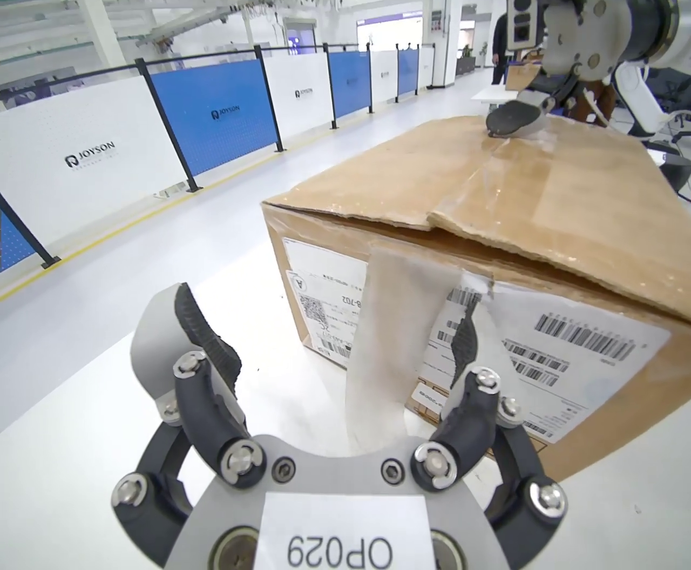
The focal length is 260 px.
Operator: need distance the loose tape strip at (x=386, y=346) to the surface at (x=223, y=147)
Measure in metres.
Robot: About 3.44 metres
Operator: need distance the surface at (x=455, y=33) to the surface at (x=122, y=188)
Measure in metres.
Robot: About 8.25 metres
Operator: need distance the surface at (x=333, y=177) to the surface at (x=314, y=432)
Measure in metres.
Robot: About 0.21 metres
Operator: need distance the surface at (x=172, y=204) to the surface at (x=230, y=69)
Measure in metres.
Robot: About 1.58 metres
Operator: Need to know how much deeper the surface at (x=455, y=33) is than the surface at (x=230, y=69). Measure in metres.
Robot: About 3.32 metres
